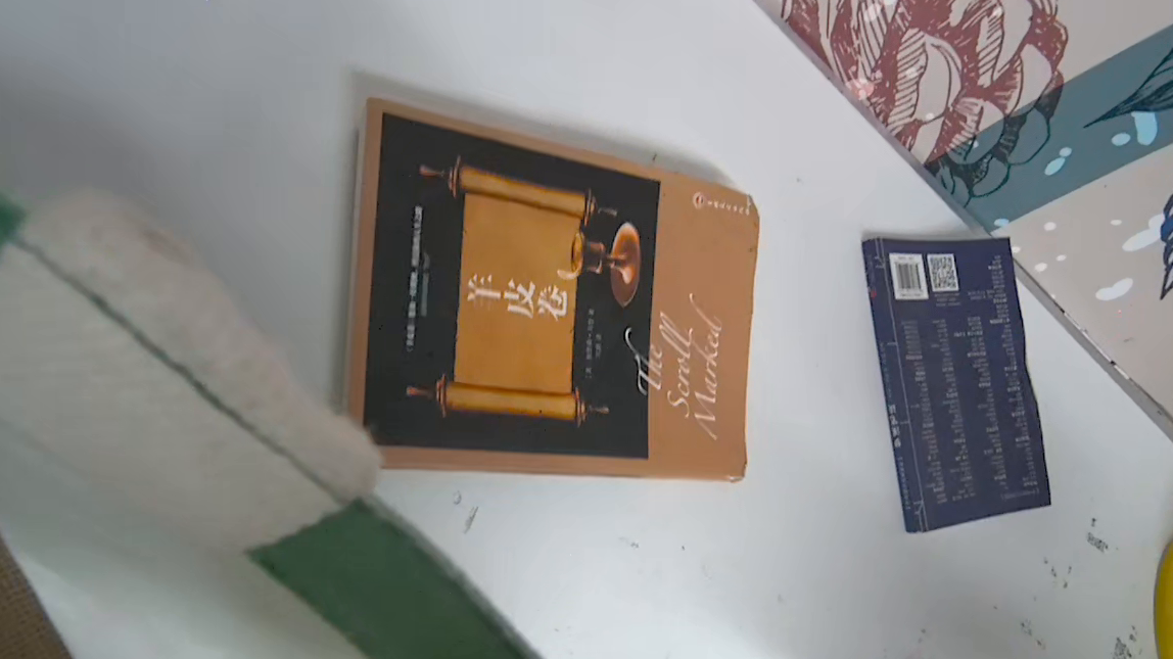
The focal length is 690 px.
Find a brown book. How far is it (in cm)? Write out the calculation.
Position in the image: (552, 277)
Edge pixels: (543, 471), (561, 145)
Size in pixels = √((561 - 543)² + (471 - 145)²) = 326 px
Actual size ≈ 14.6 cm
Distance = focal length · actual size / size in pixels = 690 · 14.6 / 326 = 30.9 cm
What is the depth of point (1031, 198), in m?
0.544
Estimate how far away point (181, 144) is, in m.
0.274
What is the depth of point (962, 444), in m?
0.471
